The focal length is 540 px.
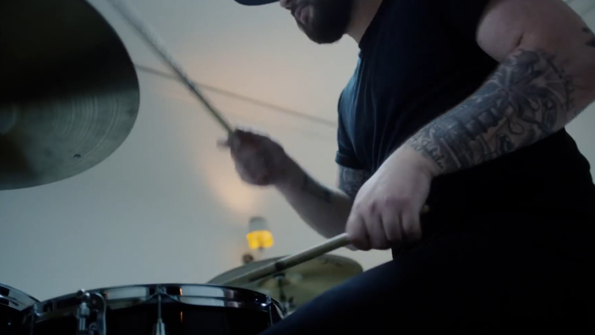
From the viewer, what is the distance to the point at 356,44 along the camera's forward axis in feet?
7.38

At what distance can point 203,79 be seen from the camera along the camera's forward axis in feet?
7.36

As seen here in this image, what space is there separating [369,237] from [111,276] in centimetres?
140

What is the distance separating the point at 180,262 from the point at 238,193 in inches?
16.1

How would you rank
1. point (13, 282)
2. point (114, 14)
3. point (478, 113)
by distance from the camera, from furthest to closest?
point (114, 14)
point (13, 282)
point (478, 113)

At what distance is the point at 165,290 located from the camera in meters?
0.78

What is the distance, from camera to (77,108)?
3.52 feet

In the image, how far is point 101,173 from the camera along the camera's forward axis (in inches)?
75.1

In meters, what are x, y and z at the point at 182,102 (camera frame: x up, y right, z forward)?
(0.27, -0.47, 2.22)

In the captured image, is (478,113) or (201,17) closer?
(478,113)

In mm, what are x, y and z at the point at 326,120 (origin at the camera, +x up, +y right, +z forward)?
(229, 141, 2593)

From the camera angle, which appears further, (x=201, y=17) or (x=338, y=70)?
(x=338, y=70)

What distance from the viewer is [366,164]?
3.31 ft

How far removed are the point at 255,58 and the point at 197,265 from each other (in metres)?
0.86

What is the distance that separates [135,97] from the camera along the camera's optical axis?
3.39ft

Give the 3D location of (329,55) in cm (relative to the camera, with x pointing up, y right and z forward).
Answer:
(47, 14, 227)

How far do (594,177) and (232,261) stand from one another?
1467mm

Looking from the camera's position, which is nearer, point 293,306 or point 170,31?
point 293,306

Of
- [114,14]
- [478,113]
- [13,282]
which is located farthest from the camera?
[114,14]

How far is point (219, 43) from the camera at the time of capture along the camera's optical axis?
6.90 feet

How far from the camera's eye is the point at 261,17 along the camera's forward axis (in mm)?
2050

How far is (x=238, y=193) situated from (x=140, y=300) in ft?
4.67

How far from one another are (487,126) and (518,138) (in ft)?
0.12
